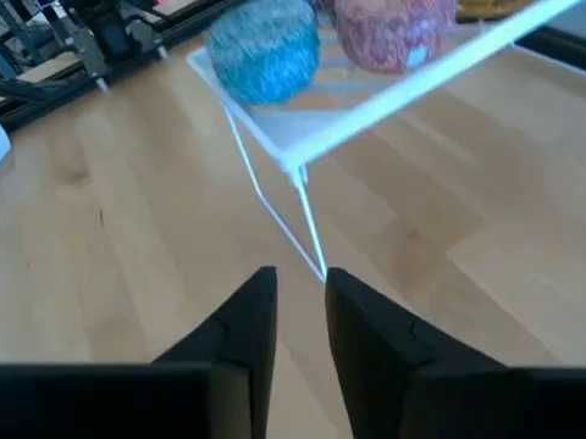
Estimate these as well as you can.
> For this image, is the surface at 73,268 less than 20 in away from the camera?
yes
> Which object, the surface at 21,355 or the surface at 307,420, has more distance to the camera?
the surface at 21,355
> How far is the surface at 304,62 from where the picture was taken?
8.3 in
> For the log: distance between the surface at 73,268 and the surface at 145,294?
3.8 in
